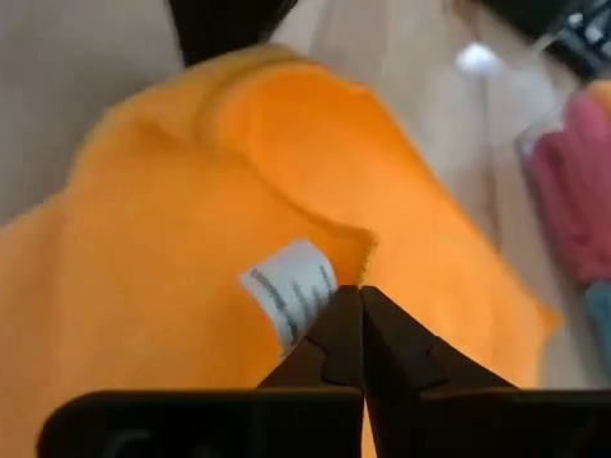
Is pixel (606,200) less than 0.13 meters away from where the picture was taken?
nope
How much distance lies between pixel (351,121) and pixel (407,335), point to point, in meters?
My estimate is 0.13 meters.
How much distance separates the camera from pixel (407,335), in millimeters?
Close to 76 millimeters.
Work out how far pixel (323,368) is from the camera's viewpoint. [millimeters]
Pixel (323,368) sits about 64 millimeters away.
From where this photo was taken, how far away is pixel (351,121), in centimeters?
Close to 19 centimeters.
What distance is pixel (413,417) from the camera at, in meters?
0.06 meters from the camera.
